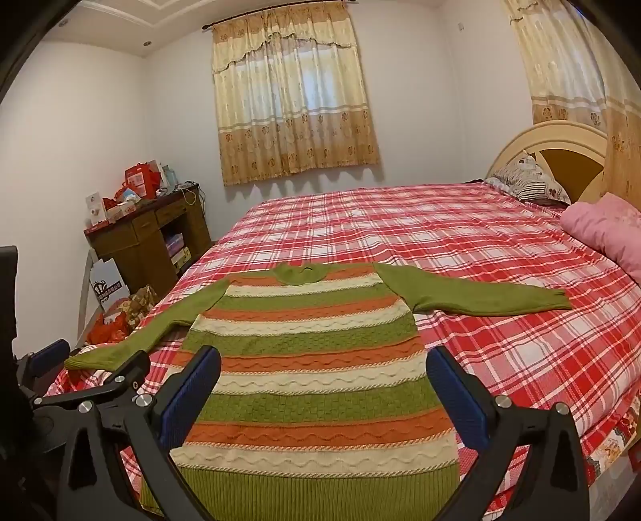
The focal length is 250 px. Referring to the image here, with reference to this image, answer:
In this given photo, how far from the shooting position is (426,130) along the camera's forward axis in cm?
185.3

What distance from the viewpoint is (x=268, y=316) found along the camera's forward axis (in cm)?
45.4

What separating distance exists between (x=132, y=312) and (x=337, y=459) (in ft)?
5.275

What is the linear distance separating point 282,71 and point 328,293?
84.69 inches

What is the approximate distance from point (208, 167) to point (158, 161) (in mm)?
638

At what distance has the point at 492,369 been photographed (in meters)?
0.276

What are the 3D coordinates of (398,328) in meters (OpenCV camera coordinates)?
(0.124, 0.087, 0.383)

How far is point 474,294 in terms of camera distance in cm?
42.5

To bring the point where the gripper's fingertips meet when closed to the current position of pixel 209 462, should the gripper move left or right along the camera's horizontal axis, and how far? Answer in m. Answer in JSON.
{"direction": "left", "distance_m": 0.136}

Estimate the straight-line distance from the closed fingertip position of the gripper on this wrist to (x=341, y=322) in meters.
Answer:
0.292

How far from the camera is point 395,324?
391mm

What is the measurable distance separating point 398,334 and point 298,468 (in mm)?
250

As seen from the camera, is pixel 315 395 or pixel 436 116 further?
pixel 436 116

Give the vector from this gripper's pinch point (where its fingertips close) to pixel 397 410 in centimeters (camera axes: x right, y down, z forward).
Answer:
(9.1, 12.9, 13.0)

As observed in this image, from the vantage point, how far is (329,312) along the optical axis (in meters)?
0.442

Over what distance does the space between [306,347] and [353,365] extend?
0.267ft

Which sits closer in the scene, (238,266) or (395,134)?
(238,266)

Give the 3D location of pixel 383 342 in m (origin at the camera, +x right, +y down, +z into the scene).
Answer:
(0.095, 0.105, 0.366)

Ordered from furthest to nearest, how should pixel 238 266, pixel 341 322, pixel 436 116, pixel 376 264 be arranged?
pixel 436 116
pixel 238 266
pixel 376 264
pixel 341 322

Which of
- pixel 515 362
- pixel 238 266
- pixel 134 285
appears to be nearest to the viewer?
pixel 515 362

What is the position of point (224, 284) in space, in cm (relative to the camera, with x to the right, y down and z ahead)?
(-24.1, 2.3, 57.2)

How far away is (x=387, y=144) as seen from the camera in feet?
6.405

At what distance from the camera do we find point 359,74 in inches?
63.14

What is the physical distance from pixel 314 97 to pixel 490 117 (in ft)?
4.976

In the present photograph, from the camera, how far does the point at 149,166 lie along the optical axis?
1702 mm

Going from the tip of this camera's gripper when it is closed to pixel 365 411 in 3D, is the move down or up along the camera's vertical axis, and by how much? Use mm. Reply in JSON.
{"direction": "down", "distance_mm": 131}

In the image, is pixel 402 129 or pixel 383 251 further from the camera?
pixel 402 129
